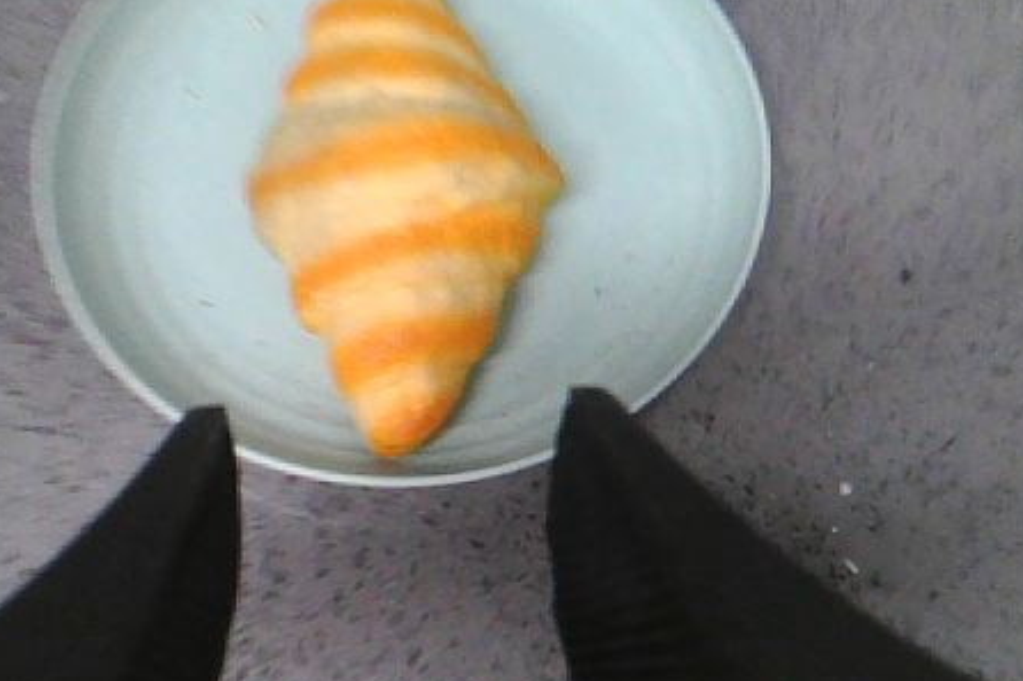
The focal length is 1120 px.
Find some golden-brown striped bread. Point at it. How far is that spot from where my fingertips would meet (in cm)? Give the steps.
Where the fingertips would meet: pixel (408, 480), depth ≈ 11.7 cm
Golden-brown striped bread: pixel (404, 182), depth ≈ 28.9 cm
Ahead = object depth - fingertip depth = 28.9 - 11.7 = 17.2 cm
Right of the fingertips ≈ 0.0 cm
Down from the fingertips ≈ -3.0 cm
Total distance = sqrt(ahead^2 + right^2 + down^2) = sqrt(17.2^2 + 0.0^2 + (-3.0)^2) = 17.5 cm
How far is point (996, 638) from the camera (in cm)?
28.2
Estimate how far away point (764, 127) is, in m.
0.324
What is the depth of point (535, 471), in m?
0.300
